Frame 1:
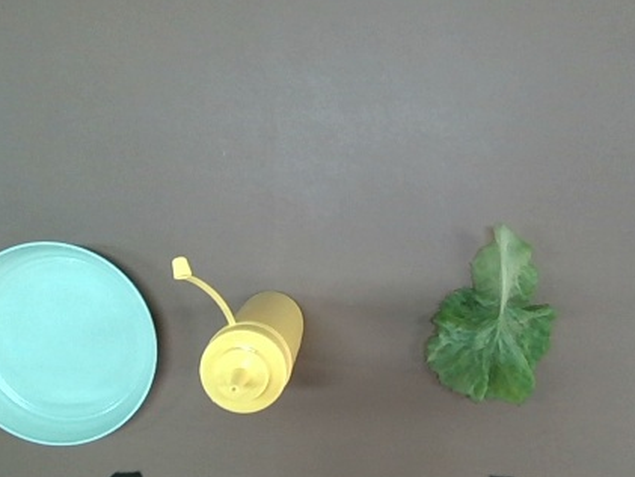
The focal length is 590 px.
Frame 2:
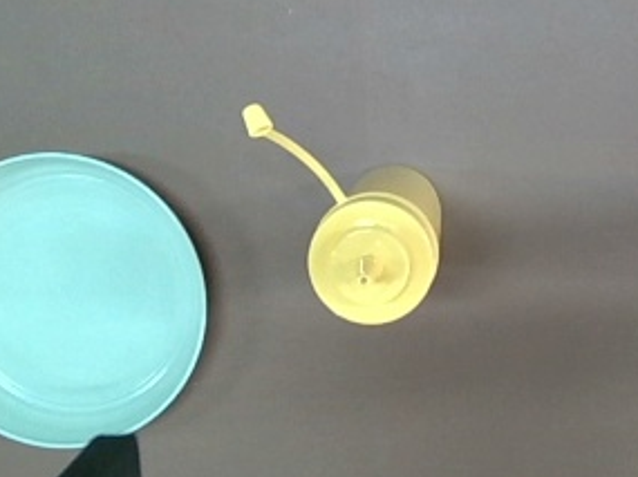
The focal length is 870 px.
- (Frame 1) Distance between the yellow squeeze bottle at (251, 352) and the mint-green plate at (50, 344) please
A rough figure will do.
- approx. 28cm
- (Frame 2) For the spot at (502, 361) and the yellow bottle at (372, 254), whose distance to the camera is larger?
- the spot at (502, 361)
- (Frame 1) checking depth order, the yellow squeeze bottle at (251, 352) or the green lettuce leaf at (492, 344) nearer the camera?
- the yellow squeeze bottle
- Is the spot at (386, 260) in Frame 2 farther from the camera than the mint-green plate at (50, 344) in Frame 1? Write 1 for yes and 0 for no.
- 0
